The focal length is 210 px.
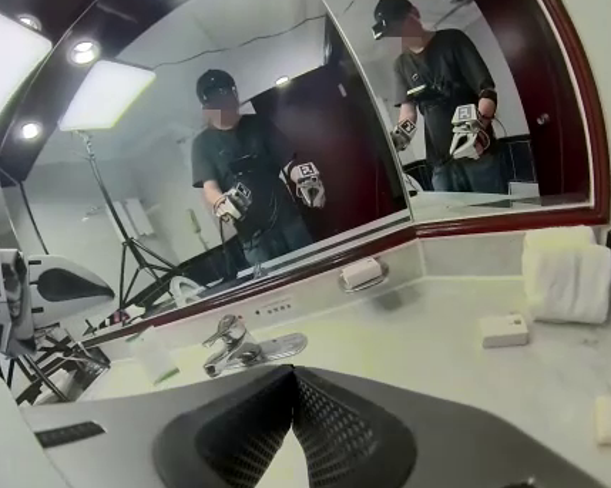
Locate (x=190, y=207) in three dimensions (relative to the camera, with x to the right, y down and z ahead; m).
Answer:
(-1.060, -0.352, 1.822)

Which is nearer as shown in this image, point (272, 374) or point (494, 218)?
point (272, 374)

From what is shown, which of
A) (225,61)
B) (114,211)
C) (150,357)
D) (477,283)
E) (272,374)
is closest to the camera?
(272,374)

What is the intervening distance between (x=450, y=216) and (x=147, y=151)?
7.544 ft

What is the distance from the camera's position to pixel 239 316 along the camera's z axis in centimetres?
52.4

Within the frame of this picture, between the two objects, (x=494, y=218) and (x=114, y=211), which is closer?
(x=494, y=218)

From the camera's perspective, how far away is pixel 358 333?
1.313 ft

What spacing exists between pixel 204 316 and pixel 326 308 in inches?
13.06

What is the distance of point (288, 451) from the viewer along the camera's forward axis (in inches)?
8.69

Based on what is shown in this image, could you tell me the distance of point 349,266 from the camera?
1.417ft

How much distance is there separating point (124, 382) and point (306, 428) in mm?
797

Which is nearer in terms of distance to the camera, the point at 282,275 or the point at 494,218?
the point at 494,218

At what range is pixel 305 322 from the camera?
1.640 feet

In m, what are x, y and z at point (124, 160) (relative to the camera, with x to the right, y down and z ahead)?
(-1.763, -0.855, 1.659)

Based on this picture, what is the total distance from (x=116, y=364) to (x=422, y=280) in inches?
44.25

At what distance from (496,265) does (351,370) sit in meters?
0.348

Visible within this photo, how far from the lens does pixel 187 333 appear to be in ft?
1.822

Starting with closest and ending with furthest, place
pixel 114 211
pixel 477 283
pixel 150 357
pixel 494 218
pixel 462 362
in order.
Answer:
pixel 462 362 → pixel 494 218 → pixel 477 283 → pixel 150 357 → pixel 114 211

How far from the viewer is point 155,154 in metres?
1.653

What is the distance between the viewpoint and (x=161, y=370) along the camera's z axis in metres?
0.451

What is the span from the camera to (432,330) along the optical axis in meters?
0.327

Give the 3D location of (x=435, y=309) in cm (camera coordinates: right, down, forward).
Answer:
(24.9, 12.3, 36.7)

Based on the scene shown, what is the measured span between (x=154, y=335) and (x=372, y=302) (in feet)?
1.857
